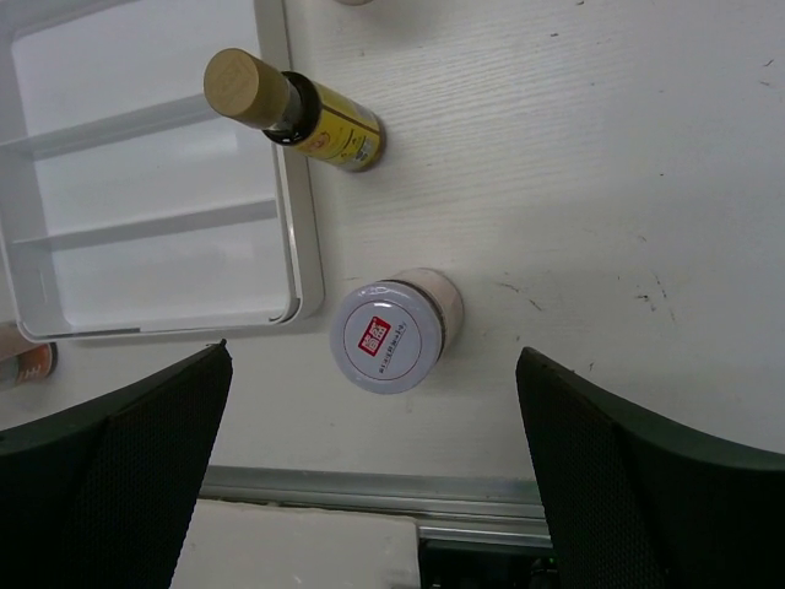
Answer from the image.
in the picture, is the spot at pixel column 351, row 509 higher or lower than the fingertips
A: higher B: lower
B
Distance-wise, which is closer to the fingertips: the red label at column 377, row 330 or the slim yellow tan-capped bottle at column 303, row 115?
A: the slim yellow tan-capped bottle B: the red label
B
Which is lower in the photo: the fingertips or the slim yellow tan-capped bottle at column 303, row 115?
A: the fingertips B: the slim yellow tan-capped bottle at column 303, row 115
A
